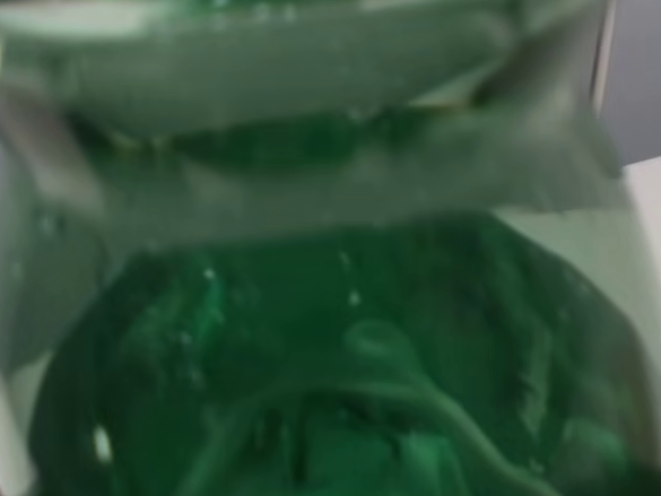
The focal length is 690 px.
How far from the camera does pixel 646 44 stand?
448 mm

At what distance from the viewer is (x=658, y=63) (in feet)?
1.483

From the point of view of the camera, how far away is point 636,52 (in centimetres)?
45.0

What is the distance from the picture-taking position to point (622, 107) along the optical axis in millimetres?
459
